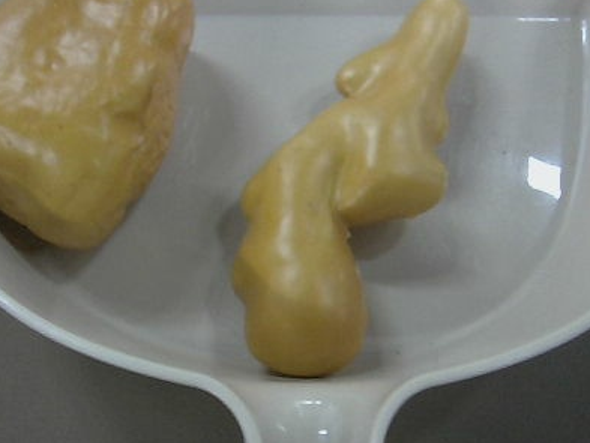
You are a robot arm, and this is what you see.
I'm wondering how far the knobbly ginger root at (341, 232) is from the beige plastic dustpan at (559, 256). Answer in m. Approximately 0.080 m.
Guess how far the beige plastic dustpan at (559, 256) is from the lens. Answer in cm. Approximately 23.2 cm.
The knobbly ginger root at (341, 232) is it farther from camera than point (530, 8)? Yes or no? No.
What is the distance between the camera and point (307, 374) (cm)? Approximately 19.5 cm.
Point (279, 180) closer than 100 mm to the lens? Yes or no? No.
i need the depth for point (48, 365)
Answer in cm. Approximately 21.6 cm.
